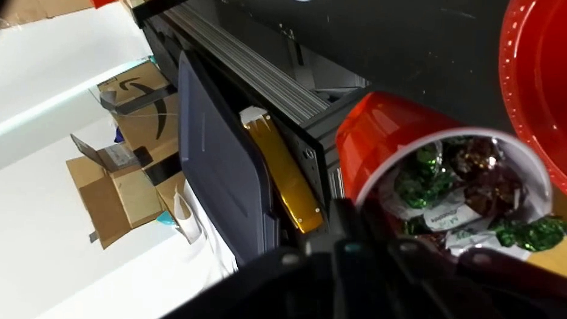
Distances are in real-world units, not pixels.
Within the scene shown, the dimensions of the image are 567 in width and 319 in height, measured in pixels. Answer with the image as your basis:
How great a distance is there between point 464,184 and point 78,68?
138.4 cm

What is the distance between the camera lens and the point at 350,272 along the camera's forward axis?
10.8 centimetres

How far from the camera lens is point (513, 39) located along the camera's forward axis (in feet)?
0.846

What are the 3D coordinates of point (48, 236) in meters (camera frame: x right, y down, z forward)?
(-0.821, 0.269, 1.529)

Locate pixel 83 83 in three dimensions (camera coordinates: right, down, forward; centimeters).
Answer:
(-61.4, -23.3, 136.2)

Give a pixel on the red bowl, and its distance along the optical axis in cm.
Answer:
(566, 74), 26.8 cm

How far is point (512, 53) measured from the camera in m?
0.262

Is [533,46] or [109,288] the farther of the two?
[109,288]

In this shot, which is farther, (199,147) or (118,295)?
(118,295)

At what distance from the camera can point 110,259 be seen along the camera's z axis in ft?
5.424

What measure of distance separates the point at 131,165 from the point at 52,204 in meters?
0.579

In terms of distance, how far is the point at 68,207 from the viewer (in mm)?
1510

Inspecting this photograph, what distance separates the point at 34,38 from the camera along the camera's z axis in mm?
1286

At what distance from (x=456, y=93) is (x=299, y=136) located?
0.207m

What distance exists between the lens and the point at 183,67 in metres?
0.814

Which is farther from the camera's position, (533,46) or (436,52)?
(436,52)

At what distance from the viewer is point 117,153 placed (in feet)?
3.899

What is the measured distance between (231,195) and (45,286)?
3.980 ft
